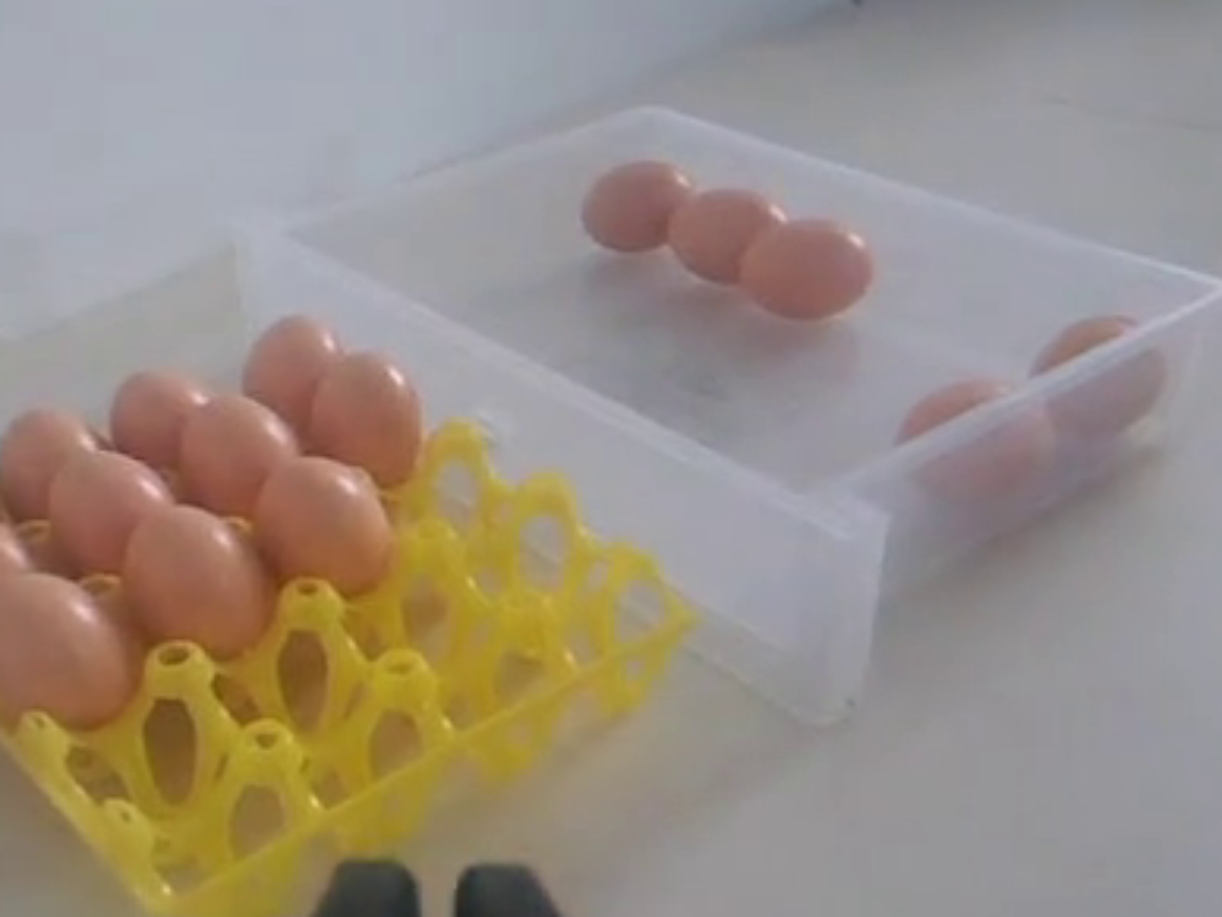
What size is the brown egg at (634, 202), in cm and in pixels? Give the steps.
Physical size ≈ 3.8 cm
Edge pixels: (611, 246), (655, 163)
Apparent size = √((655 - 611)² + (246 - 163)²) = 94 px
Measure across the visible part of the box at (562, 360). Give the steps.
Physical size ≈ 28.5 cm
Edge pixels: (242, 262), (1043, 508)
Apparent size = √((1043 - 242)² + (508 - 262)²) = 838 px
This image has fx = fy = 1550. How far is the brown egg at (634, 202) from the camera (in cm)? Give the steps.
Distance from the camera = focal length · physical size / apparent size = 1550 · 3.8 / 94 = 62.7 cm
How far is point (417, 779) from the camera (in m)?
0.354
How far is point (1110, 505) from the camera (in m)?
0.472
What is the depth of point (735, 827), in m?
0.365
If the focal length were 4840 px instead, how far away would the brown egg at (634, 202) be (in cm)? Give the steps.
Distance from the camera = focal length · physical size / apparent size = 4840 · 3.8 / 94 = 195.7 cm
